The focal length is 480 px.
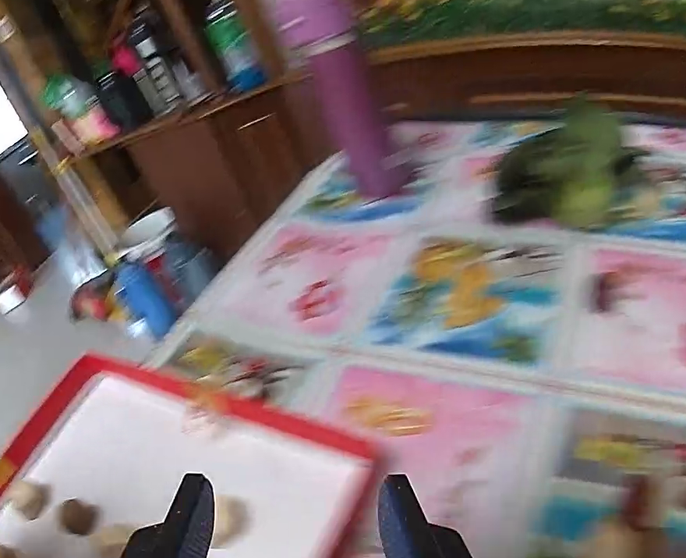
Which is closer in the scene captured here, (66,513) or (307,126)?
(66,513)

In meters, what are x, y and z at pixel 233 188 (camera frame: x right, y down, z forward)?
(-0.346, -0.299, 1.511)

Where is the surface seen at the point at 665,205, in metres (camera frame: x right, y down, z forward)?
(0.281, -0.076, 0.349)

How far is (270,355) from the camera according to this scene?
0.34 meters

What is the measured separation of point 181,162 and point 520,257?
1398 mm

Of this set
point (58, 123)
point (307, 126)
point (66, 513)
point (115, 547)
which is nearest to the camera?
point (115, 547)

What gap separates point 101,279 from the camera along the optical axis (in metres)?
2.16

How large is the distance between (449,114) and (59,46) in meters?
1.84

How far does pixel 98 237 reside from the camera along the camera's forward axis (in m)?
2.04

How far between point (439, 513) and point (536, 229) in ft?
0.81

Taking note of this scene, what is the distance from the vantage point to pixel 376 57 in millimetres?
1194

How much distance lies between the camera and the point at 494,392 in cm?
26.2

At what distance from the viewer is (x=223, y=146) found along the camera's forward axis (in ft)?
4.65

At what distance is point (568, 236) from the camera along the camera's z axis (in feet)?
1.16

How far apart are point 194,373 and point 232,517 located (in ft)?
0.47

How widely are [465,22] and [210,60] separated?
791 mm

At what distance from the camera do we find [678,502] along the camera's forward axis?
6.76 inches

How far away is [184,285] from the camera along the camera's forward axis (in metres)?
1.64

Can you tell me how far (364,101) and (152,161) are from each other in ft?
4.41

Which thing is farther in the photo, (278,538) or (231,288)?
(231,288)

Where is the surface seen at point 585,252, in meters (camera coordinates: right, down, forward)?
(0.183, -0.026, 0.333)

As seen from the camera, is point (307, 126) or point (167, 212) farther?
point (167, 212)

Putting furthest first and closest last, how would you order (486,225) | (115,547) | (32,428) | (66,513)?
1. (486,225)
2. (32,428)
3. (66,513)
4. (115,547)
